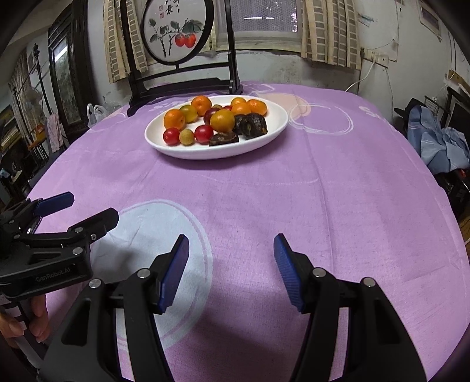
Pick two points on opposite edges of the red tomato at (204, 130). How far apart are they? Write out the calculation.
Physical span ≈ 3.1 cm
Edges: (197, 141), (209, 125)
Span in the image = √((209 - 197)² + (141 - 125)²) = 20 px
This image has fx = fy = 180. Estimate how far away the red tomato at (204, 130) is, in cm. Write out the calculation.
Depth = focal length · physical span / span in the image = 180 · 3.1 / 20 = 27.9 cm
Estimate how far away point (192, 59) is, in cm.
89.9
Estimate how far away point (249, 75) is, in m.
0.935
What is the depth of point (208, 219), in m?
0.185
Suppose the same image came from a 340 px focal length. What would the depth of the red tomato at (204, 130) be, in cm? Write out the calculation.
Depth = focal length · physical span / span in the image = 340 · 3.1 / 20 = 52.7 cm
